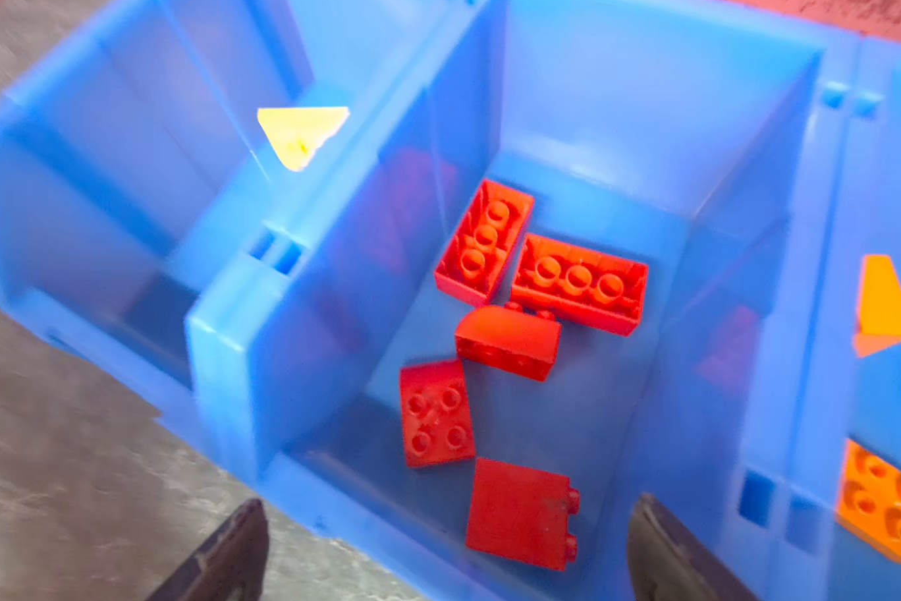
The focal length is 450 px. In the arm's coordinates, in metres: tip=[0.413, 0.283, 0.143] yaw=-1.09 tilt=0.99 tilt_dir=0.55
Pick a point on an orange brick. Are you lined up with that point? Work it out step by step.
Orange brick: pixel (885, 501)
Spot straight below the gripper: (459, 535)
Offset right in the picture ≈ 0.177 m
Offset up in the picture ≈ 0.010 m
Picture right, in the arm's axes = (cos(yaw), sin(yaw)) = (cos(-1.09), sin(-1.09)) = (0.462, -0.887)
Picture up, in the arm's axes = (-sin(yaw), cos(yaw)) = (0.887, 0.462)
Move = offset right * picture right + offset up * picture up = 0.177 * (0.462, -0.887) + 0.010 * (0.887, 0.462) = (0.091, -0.152) m
Target = tip + move = (0.413, 0.283) + (0.091, -0.152) = (0.504, 0.131) m
Distance to move = sqrt(0.091^2 + (-0.152)^2) = 0.177 m
Lined up (within 0.02 m)? 0.177 >= 0.02, so no
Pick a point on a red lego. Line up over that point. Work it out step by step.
Red lego: pixel (525, 501)
Spot straight below the gripper: (459, 535)
Offset right in the picture ≈ 0.026 m
Offset up in the picture ≈ 0.011 m
Picture right, in the arm's axes = (cos(yaw), sin(yaw)) = (cos(-1.09), sin(-1.09)) = (0.462, -0.887)
Picture up, in the arm's axes = (-sin(yaw), cos(yaw)) = (0.887, 0.462)
Move = offset right * picture right + offset up * picture up = 0.026 * (0.462, -0.887) + 0.011 * (0.887, 0.462) = (0.022, -0.018) m
Target = tip + move = (0.413, 0.283) + (0.022, -0.018) = (0.435, 0.265) m
Distance to move = sqrt(0.022^2 + (-0.018)^2) = 0.028 m
Lined up before moving (within 0.02 m)? 0.028 >= 0.02, so no
